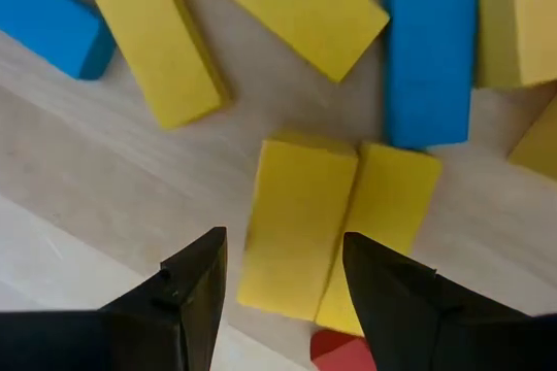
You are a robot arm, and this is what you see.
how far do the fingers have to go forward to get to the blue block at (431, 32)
Around 1.5cm.
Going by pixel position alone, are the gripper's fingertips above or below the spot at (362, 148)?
Below.
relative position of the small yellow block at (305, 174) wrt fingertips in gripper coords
0.3cm to the right, 2.5cm up, 0.1cm forward.
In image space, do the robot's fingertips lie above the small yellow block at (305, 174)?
No.
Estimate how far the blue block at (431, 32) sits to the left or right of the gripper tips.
4.1cm to the right.
